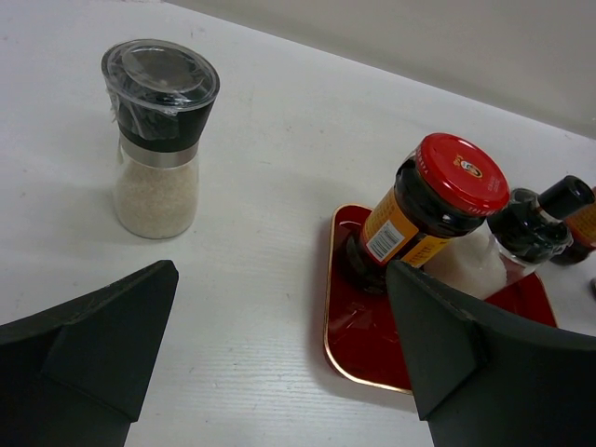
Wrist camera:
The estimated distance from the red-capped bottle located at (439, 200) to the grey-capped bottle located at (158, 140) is 170 mm.
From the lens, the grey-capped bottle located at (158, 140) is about 207 mm away.
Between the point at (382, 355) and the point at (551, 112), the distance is 672 mm.
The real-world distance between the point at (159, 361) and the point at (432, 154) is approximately 221 mm.
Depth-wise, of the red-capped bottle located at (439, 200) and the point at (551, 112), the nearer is the red-capped bottle located at (439, 200).
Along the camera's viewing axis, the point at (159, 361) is 237 mm out.
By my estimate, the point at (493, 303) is 361 mm from the camera.
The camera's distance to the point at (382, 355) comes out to 287 mm.
